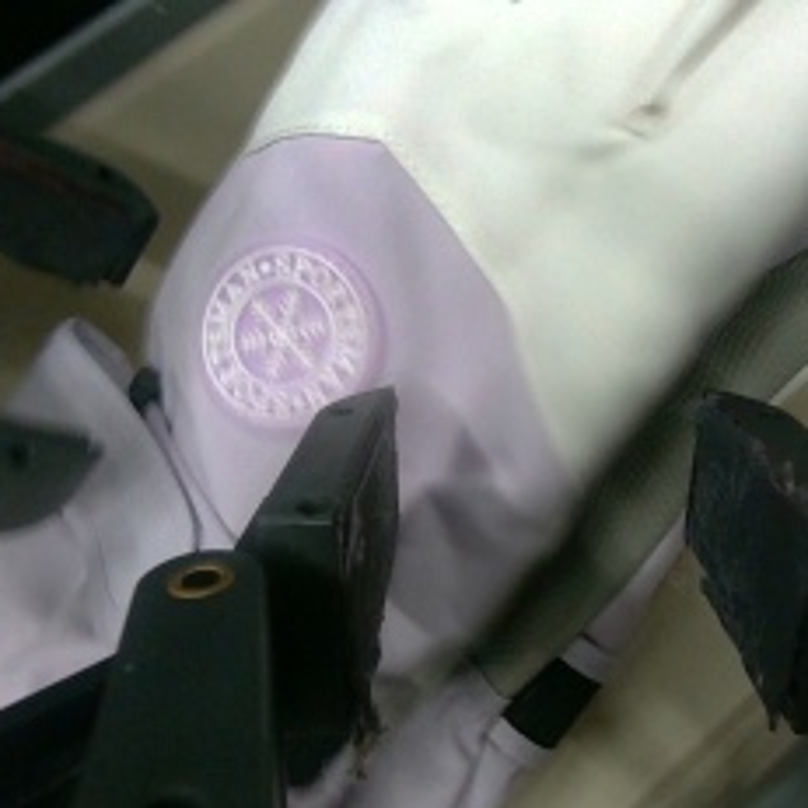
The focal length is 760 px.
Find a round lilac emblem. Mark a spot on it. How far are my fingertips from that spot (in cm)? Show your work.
Where the fingertips would meet: pixel (530, 477), depth: about 11.2 cm
Round lilac emblem: pixel (285, 334), depth: about 11.1 cm
Forward = object depth - fingertip depth = 11.1 - 11.2 = -0.1 cm
Right of the fingertips: about -3.6 cm
Down from the fingertips: about -2.1 cm
Straight-line distance = sqrt(forward^2 + right^2 + down^2) = sqrt((-0.1)^2 + (-3.6)^2 + (-2.1)^2) = 4.2 cm
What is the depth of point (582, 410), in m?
0.12
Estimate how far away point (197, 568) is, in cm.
6.7
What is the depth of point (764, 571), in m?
0.08
